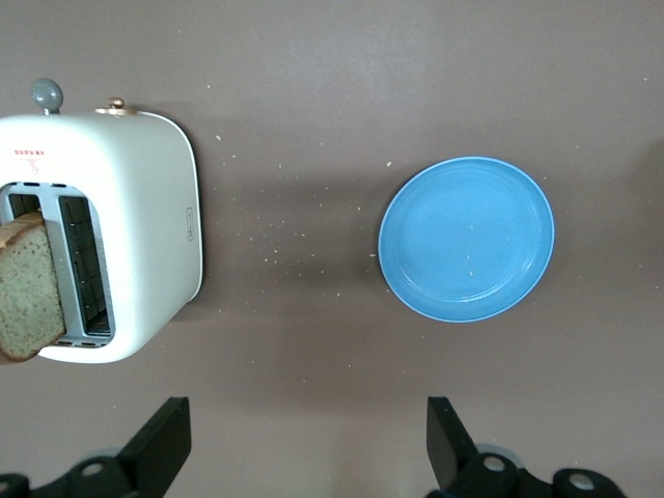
Prompt: To grab the toaster at (107, 173), should the gripper move toward the left or right side of the image?
Response: left

Prompt: Nudging the toaster at (107, 173) sideways with fingers on its right side in the camera's view: away from the gripper or toward the gripper?
Response: away from the gripper

